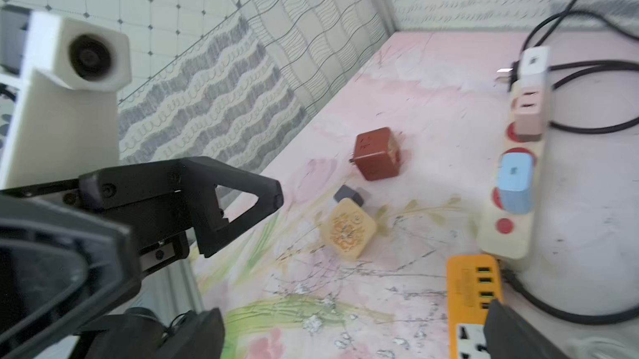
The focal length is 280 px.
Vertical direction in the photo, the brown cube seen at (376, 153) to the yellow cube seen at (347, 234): down.
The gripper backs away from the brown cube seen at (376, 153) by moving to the left.
